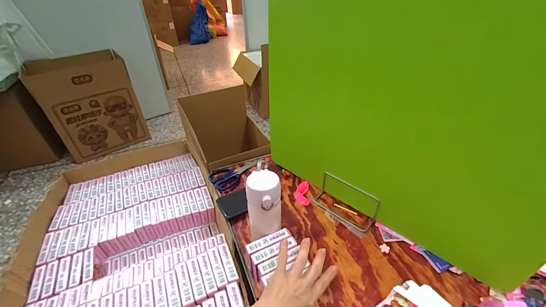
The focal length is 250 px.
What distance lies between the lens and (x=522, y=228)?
43.1 cm

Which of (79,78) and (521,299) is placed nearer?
(521,299)

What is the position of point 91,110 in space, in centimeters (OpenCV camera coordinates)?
(-123.8, -29.1, 170.8)

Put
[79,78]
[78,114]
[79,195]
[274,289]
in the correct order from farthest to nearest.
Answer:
[78,114] → [79,78] → [79,195] → [274,289]

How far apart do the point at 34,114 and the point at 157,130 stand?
0.74 meters

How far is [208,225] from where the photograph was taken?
0.77 m

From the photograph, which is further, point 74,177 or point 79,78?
point 79,78

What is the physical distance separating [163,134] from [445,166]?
1.98 m

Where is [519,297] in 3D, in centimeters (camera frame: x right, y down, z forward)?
(44.9, 26.2, 45.5)

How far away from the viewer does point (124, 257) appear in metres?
0.70

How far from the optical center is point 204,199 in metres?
0.77

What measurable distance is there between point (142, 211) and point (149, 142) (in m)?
1.44

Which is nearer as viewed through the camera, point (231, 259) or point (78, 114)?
point (231, 259)

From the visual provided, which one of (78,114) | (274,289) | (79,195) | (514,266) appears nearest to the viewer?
(274,289)

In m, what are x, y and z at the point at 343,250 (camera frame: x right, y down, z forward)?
(0.157, 0.216, 0.556)

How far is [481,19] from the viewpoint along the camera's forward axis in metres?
0.46

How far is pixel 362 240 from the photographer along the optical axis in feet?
1.89

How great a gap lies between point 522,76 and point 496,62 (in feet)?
0.16

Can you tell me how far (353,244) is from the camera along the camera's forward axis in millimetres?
567

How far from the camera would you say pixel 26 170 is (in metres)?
1.78

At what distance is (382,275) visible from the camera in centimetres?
50.7

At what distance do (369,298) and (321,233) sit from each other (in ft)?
0.53

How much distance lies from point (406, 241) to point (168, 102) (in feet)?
7.40
